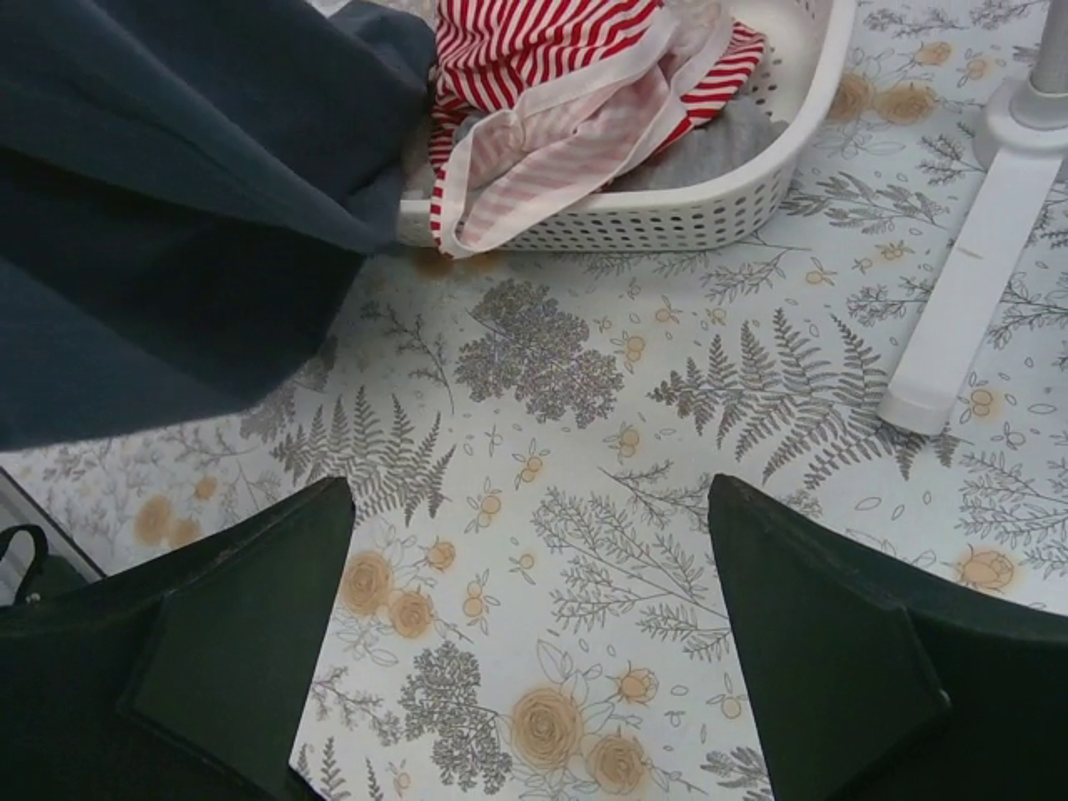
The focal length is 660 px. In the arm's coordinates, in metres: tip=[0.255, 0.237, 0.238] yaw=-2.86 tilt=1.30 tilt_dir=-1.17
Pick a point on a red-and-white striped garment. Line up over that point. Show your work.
Red-and-white striped garment: pixel (588, 84)
Going straight down, the gripper lands at: (701, 601)
Gap right in the image ≈ -0.009 m
Gap up in the image ≈ 0.225 m
Image right, in the arm's axes = (cos(yaw), sin(yaw)) = (cos(-2.86), sin(-2.86)) = (-0.961, -0.278)
Image up, in the arm's axes = (-sin(yaw), cos(yaw)) = (0.278, -0.961)
Move = gap right × image right + gap up × image up = -0.009 × (-0.961, -0.278) + 0.225 × (0.278, -0.961) = (0.071, -0.214) m
Target = tip + move = (0.255, 0.237) + (0.071, -0.214) = (0.326, 0.023) m
Distance to move = √(0.071² + (-0.214)²) = 0.225 m
Lined up already (within 0.02 m)? 0.225 ≥ 0.02, so no
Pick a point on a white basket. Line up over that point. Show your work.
White basket: pixel (718, 212)
Going straight down, the gripper lands at: (701, 601)
Gap right in the image ≈ 0.038 m
Gap up in the image ≈ 0.193 m
Image right, in the arm's axes = (cos(yaw), sin(yaw)) = (cos(-2.86), sin(-2.86)) = (-0.961, -0.278)
Image up, in the arm's axes = (-sin(yaw), cos(yaw)) = (0.278, -0.961)
Move = gap right × image right + gap up × image up = 0.038 × (-0.961, -0.278) + 0.193 × (0.278, -0.961) = (0.017, -0.196) m
Target = tip + move = (0.255, 0.237) + (0.017, -0.196) = (0.272, 0.041) m
Distance to move = √(0.017² + (-0.196)²) = 0.197 m
Lined up already (within 0.02 m)? 0.197 ≥ 0.02, so no
